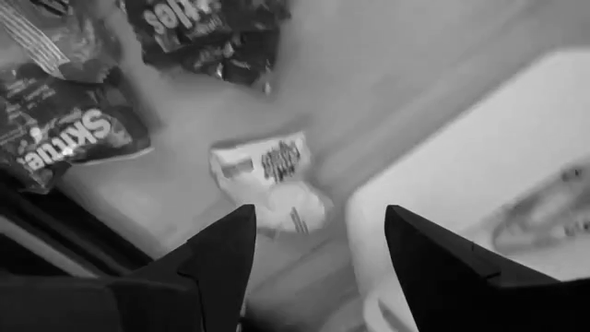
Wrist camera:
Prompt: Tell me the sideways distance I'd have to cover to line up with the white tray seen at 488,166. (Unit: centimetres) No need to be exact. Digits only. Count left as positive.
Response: -12

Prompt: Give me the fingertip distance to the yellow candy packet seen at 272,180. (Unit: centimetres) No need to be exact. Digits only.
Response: 7

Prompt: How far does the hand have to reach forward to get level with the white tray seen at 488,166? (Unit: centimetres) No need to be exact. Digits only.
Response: 9

